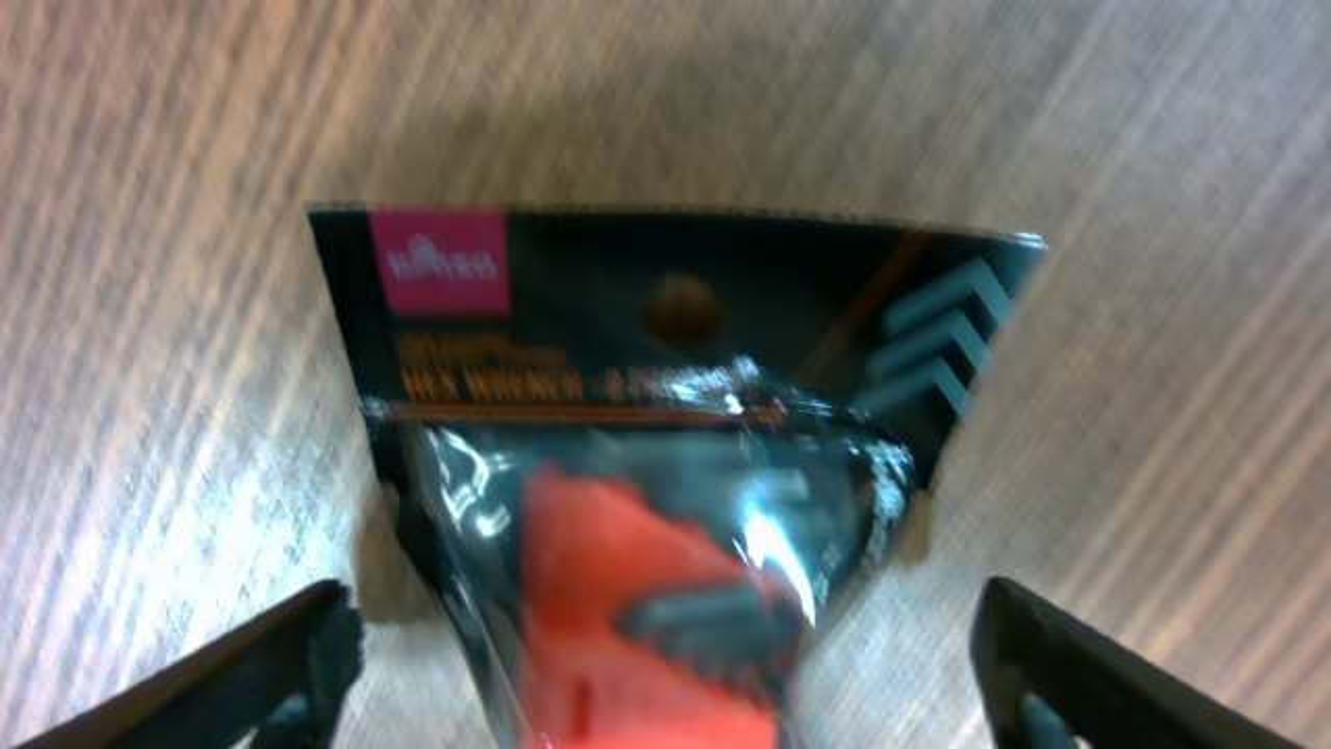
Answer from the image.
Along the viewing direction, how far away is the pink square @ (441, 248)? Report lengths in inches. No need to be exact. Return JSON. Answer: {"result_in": 3}
